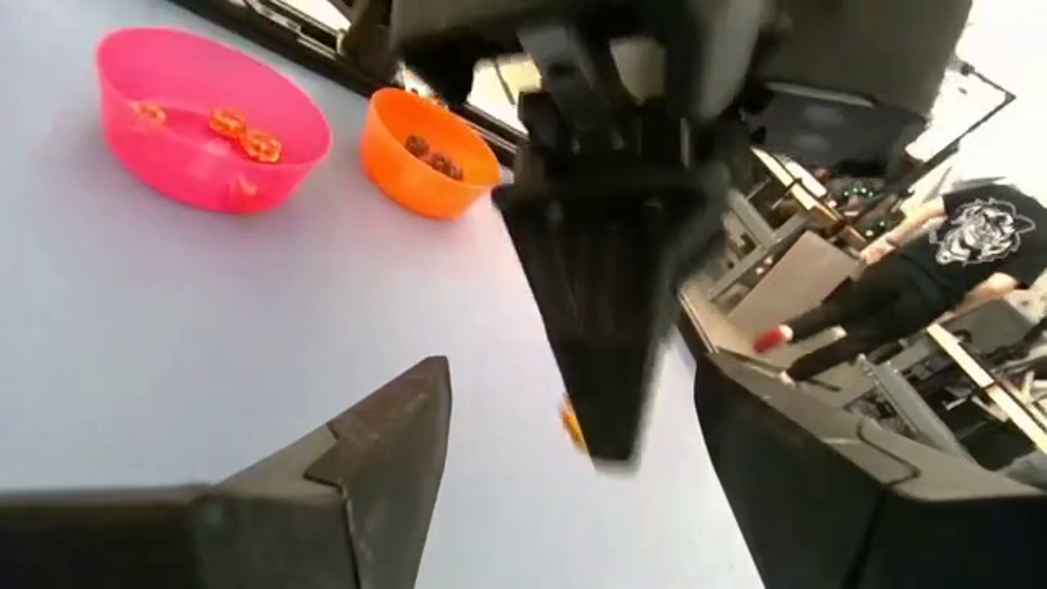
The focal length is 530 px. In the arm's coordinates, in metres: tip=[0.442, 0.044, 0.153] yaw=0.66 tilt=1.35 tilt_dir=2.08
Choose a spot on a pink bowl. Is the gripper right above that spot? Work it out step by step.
Pink bowl: at (169, 71)
Spot straight below the gripper: below the image
Offset right in the image ≈ -0.184 m
Offset up in the image ≈ 0.259 m
Image right, in the arm's axes = (cos(yaw), sin(yaw)) = (cos(0.66), sin(0.66)) = (0.790, 0.613)
Image up, in the arm's axes = (-sin(yaw), cos(yaw)) = (-0.613, 0.790)
Move = offset right · image right + offset up · image up = -0.184 · (0.790, 0.613) + 0.259 · (-0.613, 0.790) = (-0.304, 0.092) m
Goal = tip + move = (0.442, 0.044) + (-0.304, 0.092) = (0.138, 0.136) m
Distance to move = √((-0.304)² + 0.092²) = 0.318 m
Lined up (within 0.02 m)? 0.318 ≥ 0.02, so no
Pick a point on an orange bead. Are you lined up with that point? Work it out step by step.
Orange bead: at (259, 144)
Spot straight below the gripper: below the image
Offset right in the image ≈ -0.123 m
Offset up in the image ≈ 0.255 m
Image right, in the arm's axes = (cos(yaw), sin(yaw)) = (cos(0.66), sin(0.66)) = (0.790, 0.613)
Image up, in the arm's axes = (-sin(yaw), cos(yaw)) = (-0.613, 0.790)
Move = offset right · image right + offset up · image up = -0.123 · (0.790, 0.613) + 0.255 · (-0.613, 0.790) = (-0.253, 0.126) m
Goal = tip + move = (0.442, 0.044) + (-0.253, 0.126) = (0.189, 0.170) m
Distance to move = √((-0.253)² + 0.126²) = 0.283 m
Lined up (within 0.02 m)? 0.283 ≥ 0.02, so no
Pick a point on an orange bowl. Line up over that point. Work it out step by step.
Orange bowl: at (404, 115)
Spot straight below the gripper: below the image
Offset right in the image ≈ -0.053 m
Offset up in the image ≈ 0.382 m
Image right, in the arm's axes = (cos(yaw), sin(yaw)) = (cos(0.66), sin(0.66)) = (0.790, 0.613)
Image up, in the arm's axes = (-sin(yaw), cos(yaw)) = (-0.613, 0.790)
Move = offset right · image right + offset up · image up = -0.053 · (0.790, 0.613) + 0.382 · (-0.613, 0.790) = (-0.276, 0.269) m
Goal = tip + move = (0.442, 0.044) + (-0.276, 0.269) = (0.166, 0.313) m
Distance to move = √((-0.276)² + 0.269²) = 0.385 m
Already lined up (within 0.02 m)? 0.385 ≥ 0.02, so no
